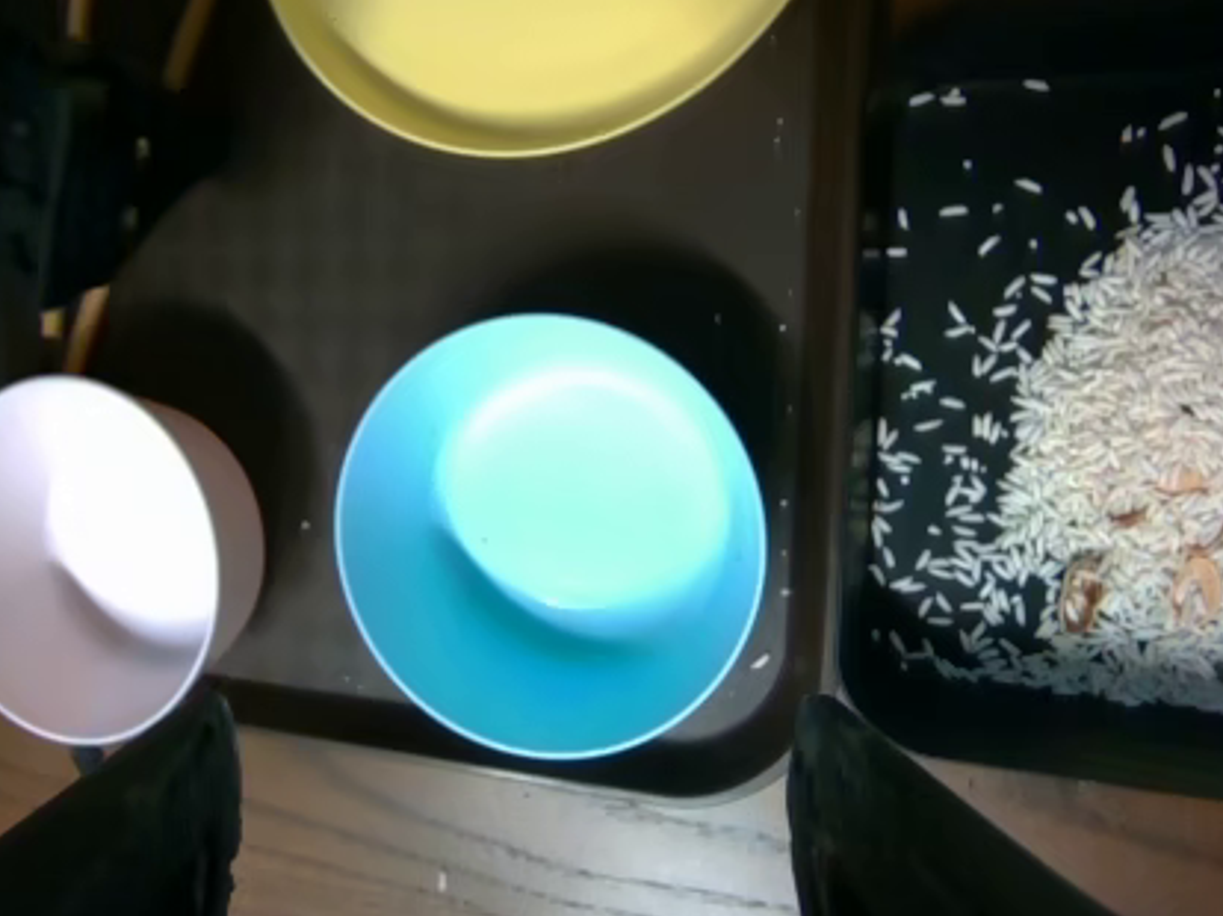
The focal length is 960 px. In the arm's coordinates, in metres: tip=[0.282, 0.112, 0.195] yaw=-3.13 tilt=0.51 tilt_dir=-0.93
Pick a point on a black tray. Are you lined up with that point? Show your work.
Black tray: pixel (355, 240)
Spot straight below the gripper: (716, 532)
Offset right in the picture ≈ -0.119 m
Offset up in the picture ≈ 0.091 m
Picture right, in the arm's axes = (cos(yaw), sin(yaw)) = (cos(-3.13), sin(-3.13)) = (-1.000, -0.012)
Picture up, in the arm's axes = (-sin(yaw), cos(yaw)) = (0.012, -1.000)
Move = offset right × picture right + offset up × picture up = -0.119 × (-1.000, -0.012) + 0.091 × (0.012, -1.000) = (0.120, -0.090) m
New position = tip + move = (0.282, 0.112) + (0.120, -0.090) = (0.402, 0.022) m
Length of the move = √(0.120² + (-0.090)²) = 0.150 m
Lined up (within 0.02 m)? 0.150 ≥ 0.02, so no
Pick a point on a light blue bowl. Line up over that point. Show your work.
Light blue bowl: pixel (547, 506)
Spot straight below the gripper: (716, 532)
Offset right in the picture ≈ -0.052 m
Offset up in the picture ≈ 0.005 m
Picture right, in the arm's axes = (cos(yaw), sin(yaw)) = (cos(-3.13), sin(-3.13)) = (-1.000, -0.012)
Picture up, in the arm's axes = (-sin(yaw), cos(yaw)) = (0.012, -1.000)
Move = offset right × picture right + offset up × picture up = -0.052 × (-1.000, -0.012) + 0.005 × (0.012, -1.000) = (0.052, -0.004) m
New position = tip + move = (0.282, 0.112) + (0.052, -0.004) = (0.334, 0.108) m
Length of the move = √(0.052² + (-0.004)²) = 0.052 m
Lined up to begin with (within 0.02 m)? 0.052 ≥ 0.02, so no
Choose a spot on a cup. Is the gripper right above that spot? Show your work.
Cup: pixel (93, 515)
Spot straight below the gripper: (716, 532)
Offset right in the picture ≈ -0.229 m
Offset up in the picture ≈ -0.005 m
Picture right, in the arm's axes = (cos(yaw), sin(yaw)) = (cos(-3.13), sin(-3.13)) = (-1.000, -0.012)
Picture up, in the arm's axes = (-sin(yaw), cos(yaw)) = (0.012, -1.000)
Move = offset right × picture right + offset up × picture up = -0.229 × (-1.000, -0.012) + (-0.005) × (0.012, -1.000) = (0.229, 0.008) m
New position = tip + move = (0.282, 0.112) + (0.229, 0.008) = (0.511, 0.120) m
Length of the move = √(0.229² + 0.008²) = 0.229 m
Lined up (within 0.02 m)? 0.229 ≥ 0.02, so no
